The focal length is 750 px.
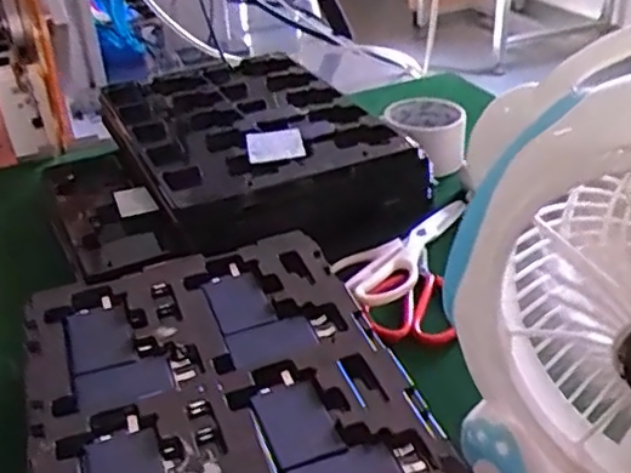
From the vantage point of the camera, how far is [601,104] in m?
0.332

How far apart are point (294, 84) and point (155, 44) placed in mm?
442

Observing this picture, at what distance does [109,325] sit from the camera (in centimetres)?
52.0

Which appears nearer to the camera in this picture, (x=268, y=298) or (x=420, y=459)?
(x=420, y=459)

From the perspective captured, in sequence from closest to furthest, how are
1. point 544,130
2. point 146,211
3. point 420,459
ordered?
point 544,130
point 420,459
point 146,211

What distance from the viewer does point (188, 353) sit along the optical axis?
1.609ft

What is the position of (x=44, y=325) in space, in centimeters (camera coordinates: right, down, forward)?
(-18.6, 6.1, 51.9)

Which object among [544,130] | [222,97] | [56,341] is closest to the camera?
[544,130]

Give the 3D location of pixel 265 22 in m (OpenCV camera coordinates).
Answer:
(-0.103, -0.437, 1.527)

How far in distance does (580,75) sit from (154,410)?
11.74 inches

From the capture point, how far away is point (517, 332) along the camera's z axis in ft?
1.331

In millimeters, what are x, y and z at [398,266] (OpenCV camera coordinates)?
(70, 25, 627)

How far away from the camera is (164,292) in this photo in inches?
21.41

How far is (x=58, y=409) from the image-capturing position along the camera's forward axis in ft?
1.463

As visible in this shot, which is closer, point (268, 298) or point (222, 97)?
point (268, 298)

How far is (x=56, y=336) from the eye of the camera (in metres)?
0.513

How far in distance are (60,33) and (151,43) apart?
1.125 feet

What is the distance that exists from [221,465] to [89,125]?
74.5 centimetres

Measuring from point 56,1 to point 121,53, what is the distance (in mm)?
427

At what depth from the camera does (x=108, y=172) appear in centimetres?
77.6

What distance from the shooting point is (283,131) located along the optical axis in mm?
706

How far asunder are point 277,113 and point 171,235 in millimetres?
183

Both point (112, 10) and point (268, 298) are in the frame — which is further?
point (112, 10)
